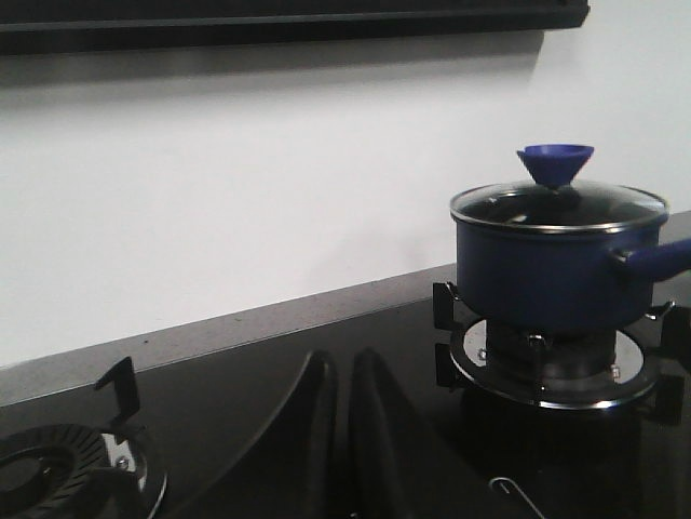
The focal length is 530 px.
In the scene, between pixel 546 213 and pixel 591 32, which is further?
pixel 591 32

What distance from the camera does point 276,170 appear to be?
0.629 m

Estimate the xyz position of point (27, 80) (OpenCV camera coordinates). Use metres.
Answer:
(-0.305, -0.151, 0.515)

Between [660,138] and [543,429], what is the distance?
63.9cm

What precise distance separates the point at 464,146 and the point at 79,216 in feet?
1.566

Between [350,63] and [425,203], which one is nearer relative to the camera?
[350,63]

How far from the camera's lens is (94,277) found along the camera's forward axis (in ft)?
1.918

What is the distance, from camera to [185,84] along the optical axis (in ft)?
1.868

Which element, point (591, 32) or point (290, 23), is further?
point (591, 32)

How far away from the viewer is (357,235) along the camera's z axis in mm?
692

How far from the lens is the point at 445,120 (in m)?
0.698

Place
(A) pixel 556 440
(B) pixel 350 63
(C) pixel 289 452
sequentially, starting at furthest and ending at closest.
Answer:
(B) pixel 350 63, (A) pixel 556 440, (C) pixel 289 452

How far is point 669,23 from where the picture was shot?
79.6cm

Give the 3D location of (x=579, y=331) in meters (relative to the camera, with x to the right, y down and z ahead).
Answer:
(0.178, 0.071, 0.410)

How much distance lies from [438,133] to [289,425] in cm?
65.3

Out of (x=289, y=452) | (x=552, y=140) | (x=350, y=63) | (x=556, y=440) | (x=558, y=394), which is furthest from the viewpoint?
(x=552, y=140)

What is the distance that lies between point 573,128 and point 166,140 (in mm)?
564

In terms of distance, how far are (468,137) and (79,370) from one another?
1.771ft

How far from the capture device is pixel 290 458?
0.070m

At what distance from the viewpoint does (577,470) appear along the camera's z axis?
359mm

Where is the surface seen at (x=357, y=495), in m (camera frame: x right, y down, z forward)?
(0.002, 0.043, 0.090)

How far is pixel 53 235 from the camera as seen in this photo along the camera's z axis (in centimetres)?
55.9

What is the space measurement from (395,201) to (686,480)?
43.9cm
